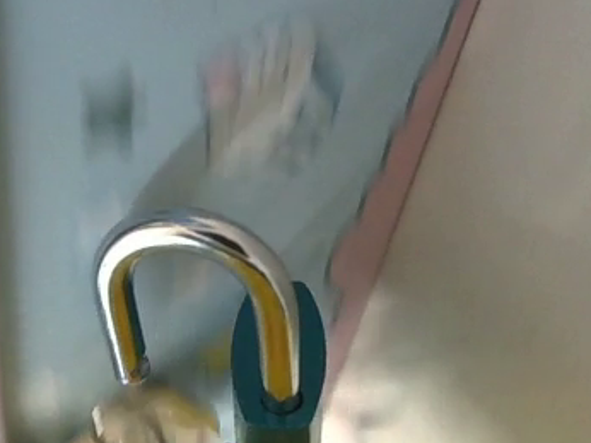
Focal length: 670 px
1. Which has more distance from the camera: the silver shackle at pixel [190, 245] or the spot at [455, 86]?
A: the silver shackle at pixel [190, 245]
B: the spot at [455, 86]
B
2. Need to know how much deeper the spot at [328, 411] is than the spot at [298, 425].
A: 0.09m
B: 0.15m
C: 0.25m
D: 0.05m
D
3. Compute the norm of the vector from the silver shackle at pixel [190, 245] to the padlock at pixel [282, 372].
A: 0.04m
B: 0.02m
B
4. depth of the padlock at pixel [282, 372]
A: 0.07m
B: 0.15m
A
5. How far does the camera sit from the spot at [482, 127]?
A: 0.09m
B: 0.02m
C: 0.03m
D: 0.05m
A
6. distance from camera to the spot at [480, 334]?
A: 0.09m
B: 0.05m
A
